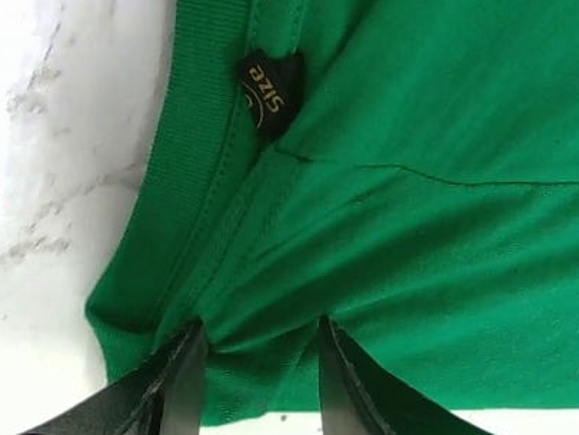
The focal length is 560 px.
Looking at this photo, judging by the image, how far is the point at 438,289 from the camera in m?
0.163

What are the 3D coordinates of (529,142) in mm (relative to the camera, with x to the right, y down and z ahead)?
(63, -19, 151)

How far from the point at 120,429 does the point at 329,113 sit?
3.18 inches

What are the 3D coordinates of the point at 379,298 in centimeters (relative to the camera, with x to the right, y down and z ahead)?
(2.5, 2.3, 15.7)

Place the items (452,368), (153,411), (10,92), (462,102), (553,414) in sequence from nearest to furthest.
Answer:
1. (153,411)
2. (10,92)
3. (462,102)
4. (452,368)
5. (553,414)

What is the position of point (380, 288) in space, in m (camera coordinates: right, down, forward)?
(0.025, 0.019, 0.154)

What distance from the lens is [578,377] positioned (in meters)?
0.205

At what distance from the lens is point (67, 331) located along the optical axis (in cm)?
14.1

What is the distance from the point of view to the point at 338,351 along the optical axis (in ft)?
0.384

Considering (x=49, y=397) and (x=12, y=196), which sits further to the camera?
(x=49, y=397)

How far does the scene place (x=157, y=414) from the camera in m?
0.086

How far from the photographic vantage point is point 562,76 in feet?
0.479

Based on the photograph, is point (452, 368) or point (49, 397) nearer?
point (49, 397)

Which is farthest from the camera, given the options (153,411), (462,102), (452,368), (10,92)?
(452,368)

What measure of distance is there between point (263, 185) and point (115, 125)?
3.5 centimetres

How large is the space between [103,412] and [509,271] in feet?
0.419

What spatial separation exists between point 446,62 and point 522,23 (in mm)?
20

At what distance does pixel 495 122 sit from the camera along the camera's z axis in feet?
0.478

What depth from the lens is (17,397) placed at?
0.145 metres

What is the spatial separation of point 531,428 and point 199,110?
17.2 cm

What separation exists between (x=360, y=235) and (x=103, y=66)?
7.3 centimetres

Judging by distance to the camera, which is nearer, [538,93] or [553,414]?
[538,93]

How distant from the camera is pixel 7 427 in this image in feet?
0.484
